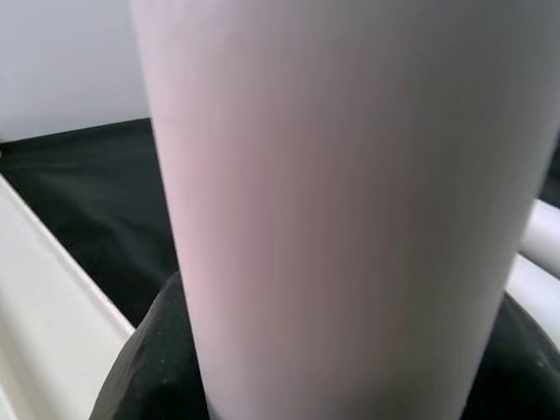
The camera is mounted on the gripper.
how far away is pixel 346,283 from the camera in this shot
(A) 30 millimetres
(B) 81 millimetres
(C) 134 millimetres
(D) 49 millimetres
(D) 49 millimetres
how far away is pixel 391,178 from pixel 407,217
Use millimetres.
5 millimetres.
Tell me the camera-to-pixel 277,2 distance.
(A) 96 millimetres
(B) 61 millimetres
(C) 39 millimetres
(C) 39 millimetres
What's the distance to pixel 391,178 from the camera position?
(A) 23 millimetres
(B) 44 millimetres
(B) 44 millimetres
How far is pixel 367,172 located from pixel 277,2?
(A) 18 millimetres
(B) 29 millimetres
(A) 18 millimetres
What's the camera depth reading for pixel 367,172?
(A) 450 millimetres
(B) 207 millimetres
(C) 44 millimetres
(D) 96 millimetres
(C) 44 millimetres
